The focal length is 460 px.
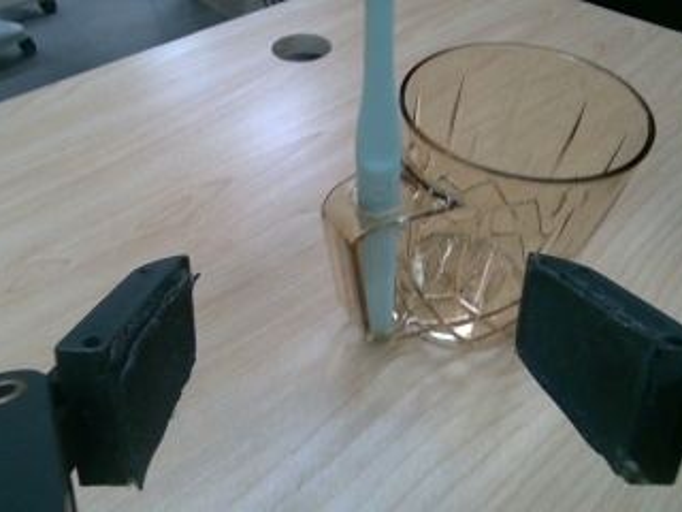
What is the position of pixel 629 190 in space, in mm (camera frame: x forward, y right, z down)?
(272, 163, -37)

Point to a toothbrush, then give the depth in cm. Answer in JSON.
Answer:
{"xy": [380, 161], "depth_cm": 12.4}

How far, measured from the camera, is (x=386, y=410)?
18.8 cm

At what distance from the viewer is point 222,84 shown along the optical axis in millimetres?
345

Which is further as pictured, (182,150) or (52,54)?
(52,54)

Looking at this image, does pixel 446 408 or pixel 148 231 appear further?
pixel 148 231

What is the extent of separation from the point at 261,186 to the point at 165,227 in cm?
6.0

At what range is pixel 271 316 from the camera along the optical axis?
0.215m

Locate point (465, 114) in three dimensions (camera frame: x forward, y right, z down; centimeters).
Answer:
(19.2, 5.0, -5.8)

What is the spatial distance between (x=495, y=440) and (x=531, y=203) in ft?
0.323

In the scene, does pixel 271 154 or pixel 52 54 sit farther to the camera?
pixel 52 54

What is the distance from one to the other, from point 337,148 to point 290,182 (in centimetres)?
4.3

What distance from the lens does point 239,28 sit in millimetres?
404

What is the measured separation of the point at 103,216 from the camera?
0.254 meters

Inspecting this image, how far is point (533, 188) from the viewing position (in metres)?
0.128

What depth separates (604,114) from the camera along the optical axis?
166 millimetres

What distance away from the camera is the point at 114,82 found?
0.347 m

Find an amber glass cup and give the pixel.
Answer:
[506,203]

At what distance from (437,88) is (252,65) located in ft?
0.765
